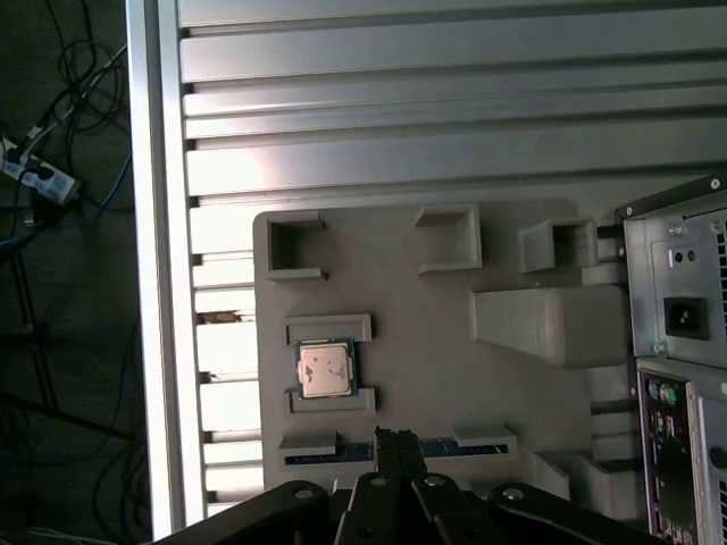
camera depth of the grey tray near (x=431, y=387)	0.297 m.
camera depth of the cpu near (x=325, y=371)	0.283 m.
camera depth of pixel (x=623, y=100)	0.312 m.
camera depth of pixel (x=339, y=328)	0.288 m.
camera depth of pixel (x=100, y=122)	1.158 m.
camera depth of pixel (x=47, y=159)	1.153 m.
